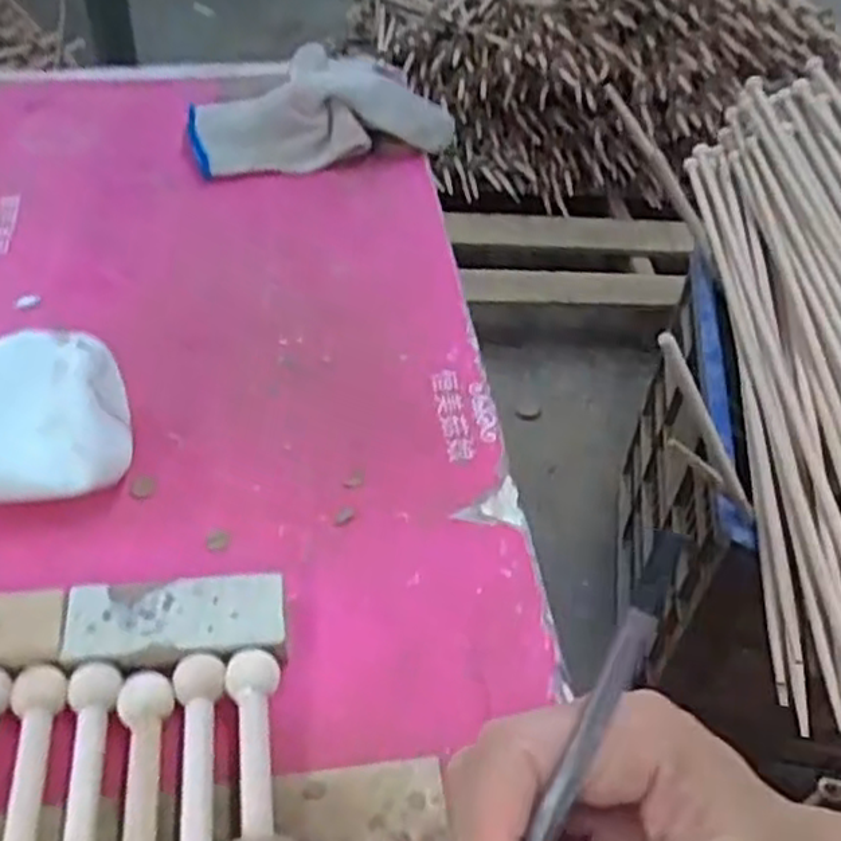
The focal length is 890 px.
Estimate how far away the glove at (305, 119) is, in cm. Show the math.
Endpoints: (192, 152), (451, 115)
Actual size ≈ 16.8 cm
Size in the image = √((451 − 192)² + (152 − 115)²) = 262 px
Depth = focal length × actual size / size in the image = 890 × 16.8 / 262 = 57.1 cm
